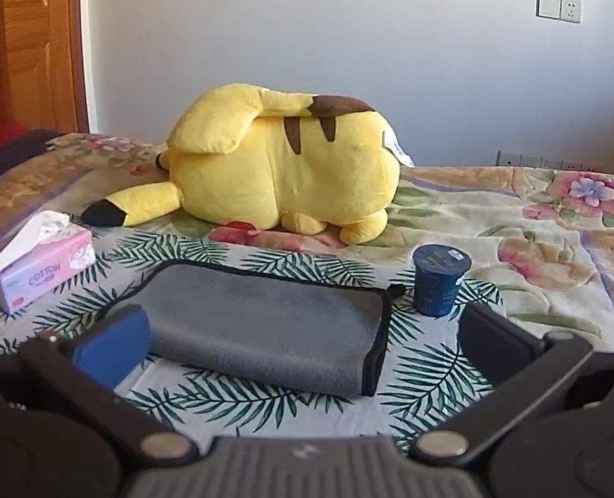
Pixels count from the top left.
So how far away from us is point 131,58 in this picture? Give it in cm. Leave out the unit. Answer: 175.7
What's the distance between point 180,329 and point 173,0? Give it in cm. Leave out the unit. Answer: 159.2
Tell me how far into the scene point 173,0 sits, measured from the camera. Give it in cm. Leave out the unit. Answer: 160.0
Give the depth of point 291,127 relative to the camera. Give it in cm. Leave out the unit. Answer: 71.7
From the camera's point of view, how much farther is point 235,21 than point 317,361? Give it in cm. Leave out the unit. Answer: 115.8
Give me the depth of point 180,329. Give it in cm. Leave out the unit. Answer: 46.5
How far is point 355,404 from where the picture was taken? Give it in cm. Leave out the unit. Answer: 41.0
